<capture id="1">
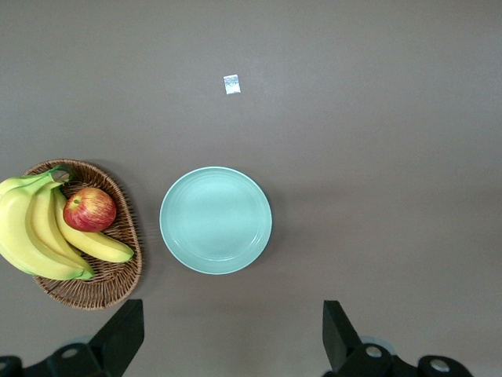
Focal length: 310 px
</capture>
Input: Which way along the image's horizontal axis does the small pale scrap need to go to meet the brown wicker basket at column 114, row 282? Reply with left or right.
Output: left
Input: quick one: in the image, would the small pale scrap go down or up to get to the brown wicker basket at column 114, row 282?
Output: down
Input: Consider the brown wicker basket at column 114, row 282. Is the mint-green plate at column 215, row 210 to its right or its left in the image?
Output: right
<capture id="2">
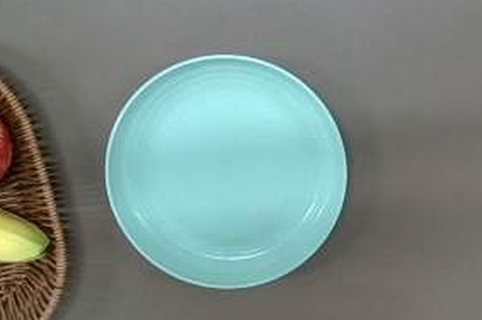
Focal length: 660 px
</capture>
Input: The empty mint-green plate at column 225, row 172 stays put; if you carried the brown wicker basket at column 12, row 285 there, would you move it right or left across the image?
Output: right
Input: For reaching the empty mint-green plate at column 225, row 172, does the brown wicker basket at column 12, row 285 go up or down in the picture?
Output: up
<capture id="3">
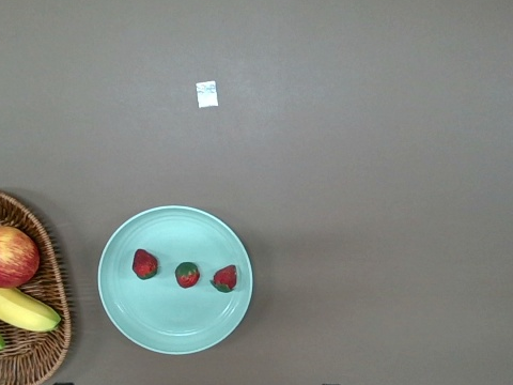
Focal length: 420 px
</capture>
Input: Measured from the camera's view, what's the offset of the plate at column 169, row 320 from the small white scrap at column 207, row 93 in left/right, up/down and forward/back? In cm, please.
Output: 5.4 cm left / 29.1 cm down / 4.9 cm forward
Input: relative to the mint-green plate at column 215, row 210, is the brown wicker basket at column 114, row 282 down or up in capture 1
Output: down
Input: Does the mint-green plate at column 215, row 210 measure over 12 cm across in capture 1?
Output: yes
